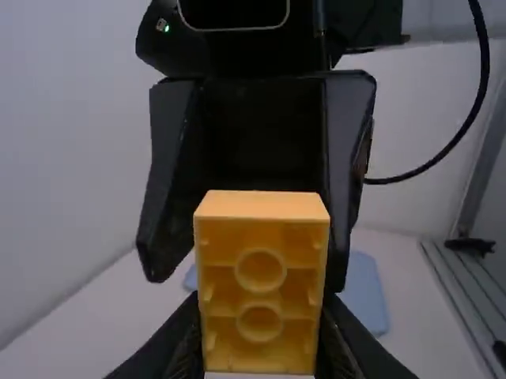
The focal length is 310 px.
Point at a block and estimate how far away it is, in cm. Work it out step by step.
Position in the image: (262, 241)
Endpoints: (198, 281), (323, 283)
Size in the image = √((323 - 198)² + (283 - 281)²) = 125 px
Real size ≈ 3.1 cm
Distance from the camera = focal length · real size / size in the image = 310 · 3.1 / 125 = 7.7 cm
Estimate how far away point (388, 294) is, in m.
0.634
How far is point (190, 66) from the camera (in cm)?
19.7
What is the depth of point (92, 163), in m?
0.565
